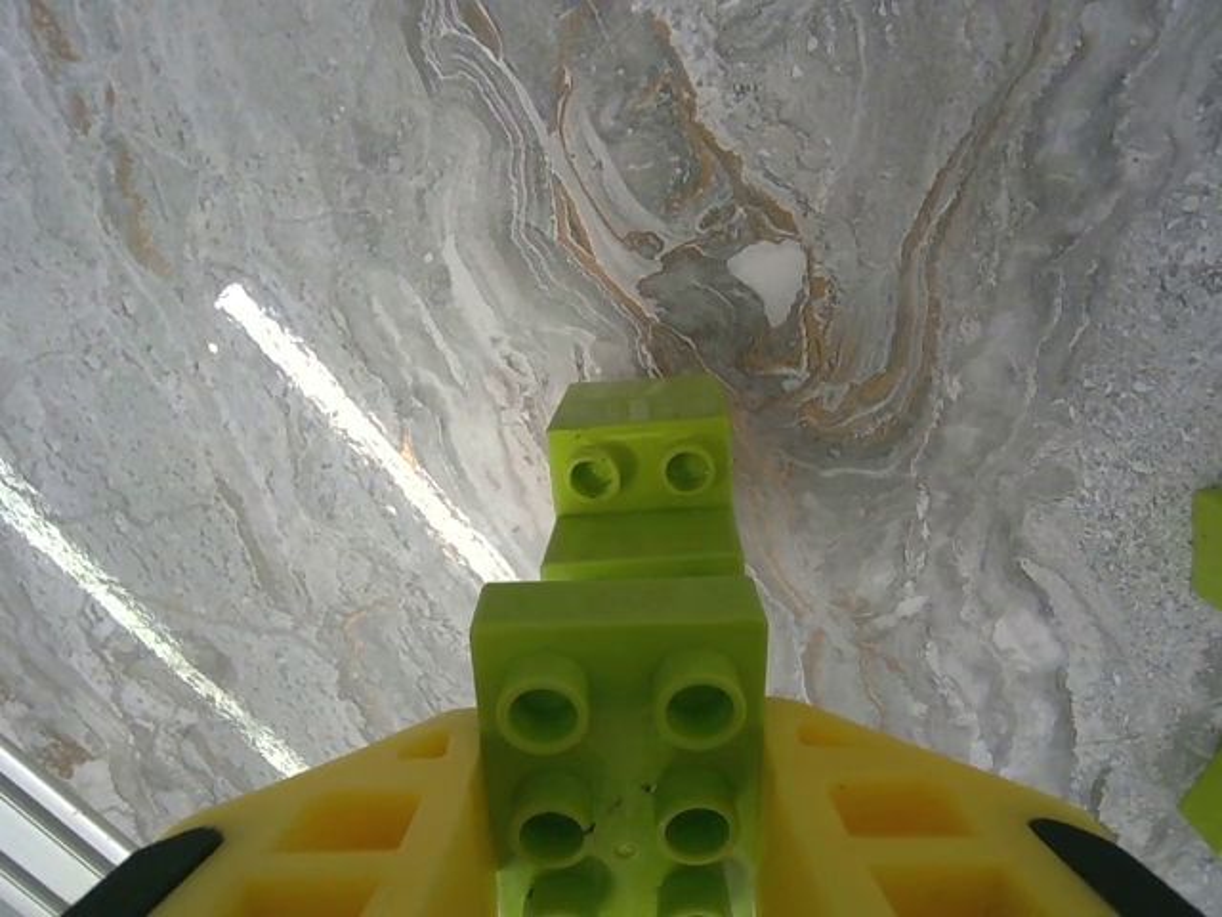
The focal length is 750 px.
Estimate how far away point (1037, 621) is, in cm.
21.7
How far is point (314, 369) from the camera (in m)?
0.206
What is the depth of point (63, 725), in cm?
25.0
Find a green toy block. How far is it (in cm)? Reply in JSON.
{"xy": [617, 686], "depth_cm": 7.8}
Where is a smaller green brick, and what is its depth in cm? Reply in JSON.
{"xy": [669, 543], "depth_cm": 11.3}
